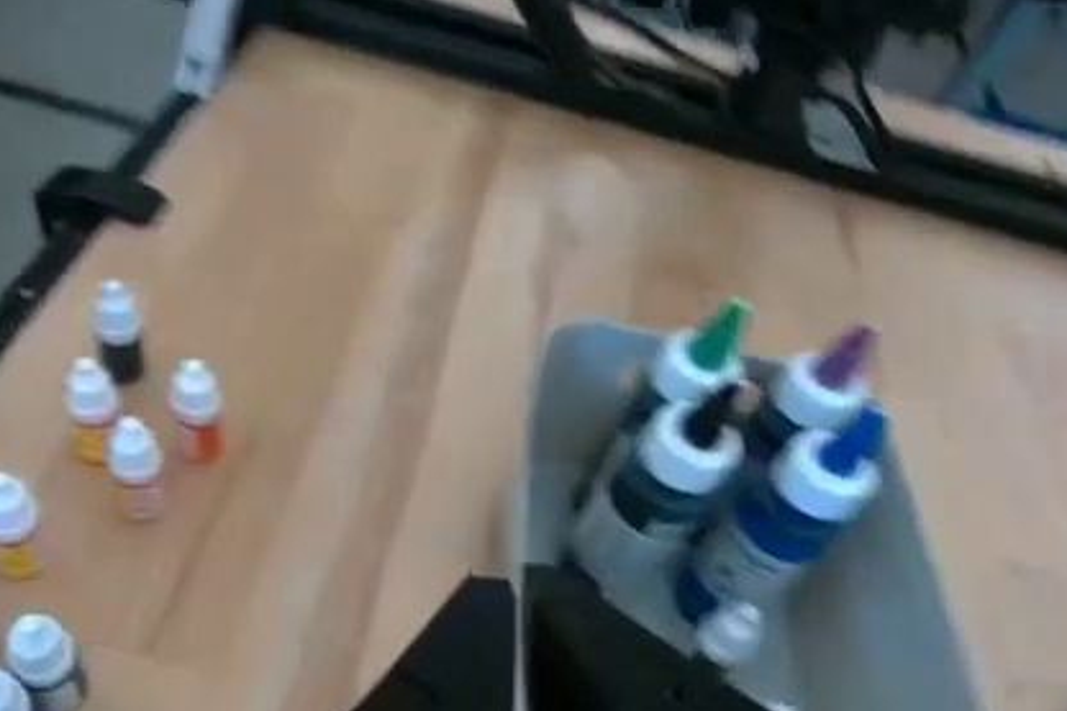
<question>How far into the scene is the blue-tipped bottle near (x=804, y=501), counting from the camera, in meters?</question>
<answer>0.274</answer>
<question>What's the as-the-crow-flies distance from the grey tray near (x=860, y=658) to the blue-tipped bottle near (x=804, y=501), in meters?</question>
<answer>0.067</answer>
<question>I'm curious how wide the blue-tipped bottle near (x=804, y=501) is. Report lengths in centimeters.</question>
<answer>3.1</answer>
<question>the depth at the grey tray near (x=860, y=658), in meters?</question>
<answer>0.294</answer>
